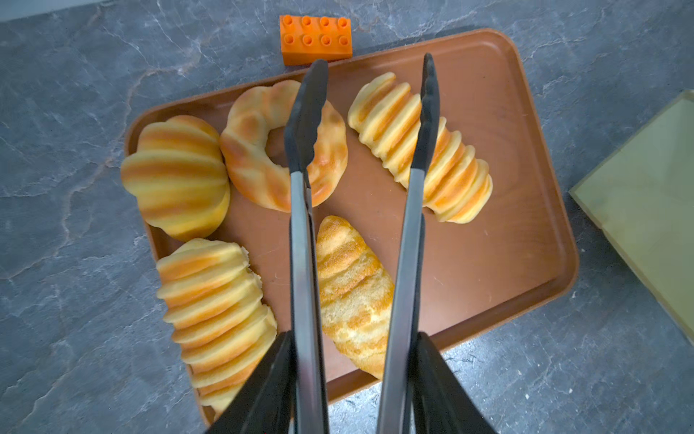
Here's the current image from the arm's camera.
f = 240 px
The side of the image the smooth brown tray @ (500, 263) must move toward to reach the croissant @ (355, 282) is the left.
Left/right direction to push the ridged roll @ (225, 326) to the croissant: right.
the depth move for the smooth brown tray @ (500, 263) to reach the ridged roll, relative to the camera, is closer
